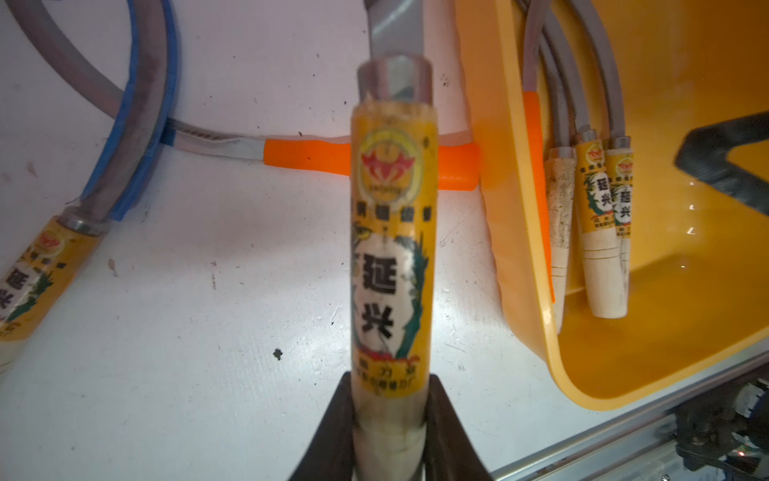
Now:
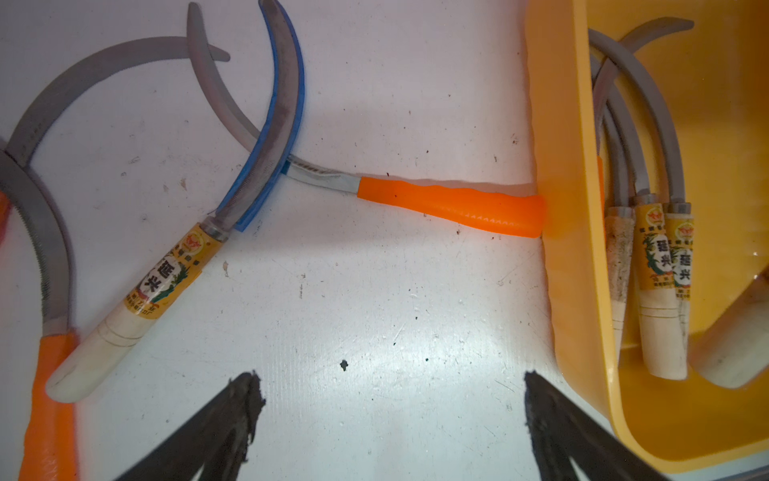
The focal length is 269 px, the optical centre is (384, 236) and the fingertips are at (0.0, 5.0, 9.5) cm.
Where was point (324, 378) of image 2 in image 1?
[257, 371]
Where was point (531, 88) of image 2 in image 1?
[457, 18]
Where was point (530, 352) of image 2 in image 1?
[478, 310]
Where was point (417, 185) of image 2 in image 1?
[336, 144]
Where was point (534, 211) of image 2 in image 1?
[470, 160]
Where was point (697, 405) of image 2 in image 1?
[637, 339]
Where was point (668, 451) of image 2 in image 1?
[606, 389]
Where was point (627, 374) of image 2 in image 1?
[573, 318]
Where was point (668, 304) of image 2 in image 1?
[608, 243]
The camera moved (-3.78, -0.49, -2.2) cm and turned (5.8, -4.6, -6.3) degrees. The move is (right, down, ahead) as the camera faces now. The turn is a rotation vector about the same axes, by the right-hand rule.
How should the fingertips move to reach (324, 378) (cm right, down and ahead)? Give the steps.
Match in image 1: (257, 371)
Lens distortion: small
With the camera's turn undone = (257, 371) rotated by (-5.8, 4.6, 6.3) degrees = (261, 387)
Disparity in x = 261 − 324 = -63 px
Pixels from centre = 261 − 384 = -123 px
Depth = (focal length × move right − pixels from centre × move ahead) / disparity = (269 × (-3.78) − (-123) × (-2.2)) / (-63) = (-1016.82 − 270.6) / (-63) = -1287.42 / (-63) = 20.4 cm
Right of the camera ≈ -4.6 cm
Down from the camera ≈ 10.1 cm
From the fingertips = (right, down, depth) − fingertips = (-4.6, 10.1, 20.4) − (0.0, 5.0, 9.5) = (-4.6, 5.1, 10.9) cm
Between the fingers? no
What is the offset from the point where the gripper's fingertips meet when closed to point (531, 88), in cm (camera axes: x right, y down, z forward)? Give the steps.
Match in image 1: (457, 18)
Lens distortion: small
With the camera's turn undone = (457, 18) rotated by (-5.8, 4.6, 6.3) degrees = (496, 64)
Disparity in x = 496 − 531 = -35 px
Pixels from centre = 496 − 384 = 112 px
Depth = (focal length × move right − pixels from centre × move ahead) / disparity = (269 × (-3.78) − 112 × (-2.2)) / (-35) = (-1016.82 − (-246.4)) / (-35) = -770.42 / (-35) = 22.0 cm
Right of the camera ≈ 12.0 cm
Down from the camera ≈ -11.3 cm
From the fingertips = (right, down, depth) − fingertips = (12.0, -11.3, 22.0) − (0.0, 5.0, 9.5) = (12.0, -16.3, 12.5) cm
Between the fingers? no
